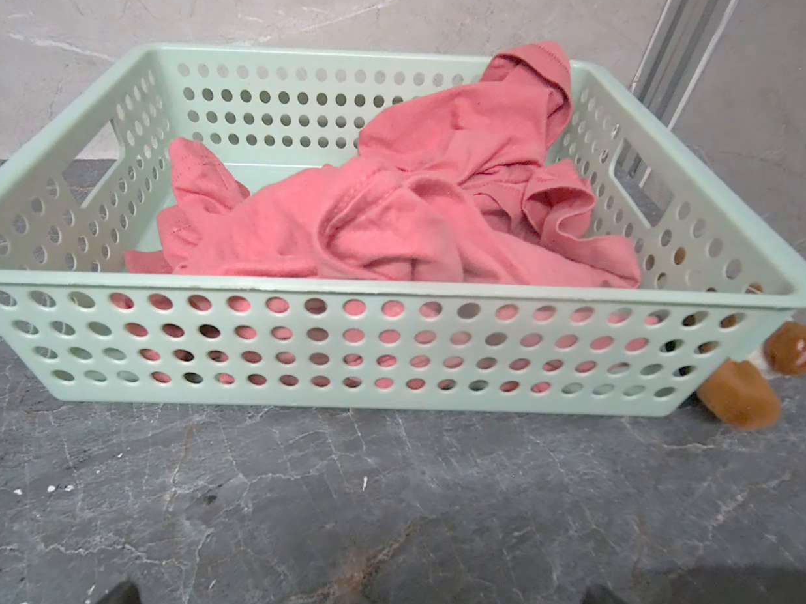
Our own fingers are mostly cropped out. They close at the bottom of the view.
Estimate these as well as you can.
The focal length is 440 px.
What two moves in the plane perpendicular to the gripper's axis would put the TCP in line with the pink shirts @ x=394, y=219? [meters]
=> Move the gripper 0.011m to the right and 0.059m up.
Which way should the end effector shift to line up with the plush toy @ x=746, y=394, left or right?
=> Confirmed: right.
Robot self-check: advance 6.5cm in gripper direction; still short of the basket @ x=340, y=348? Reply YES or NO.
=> YES.
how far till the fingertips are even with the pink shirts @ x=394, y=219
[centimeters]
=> 8.2cm ahead.
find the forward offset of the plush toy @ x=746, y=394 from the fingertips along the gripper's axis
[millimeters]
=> Approx. 110mm.
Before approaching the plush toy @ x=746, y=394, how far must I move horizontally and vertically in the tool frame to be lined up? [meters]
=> The alignment correction needed for the plush toy @ x=746, y=394 in the gripper's frame is 0.178m to the right and 0.020m down.
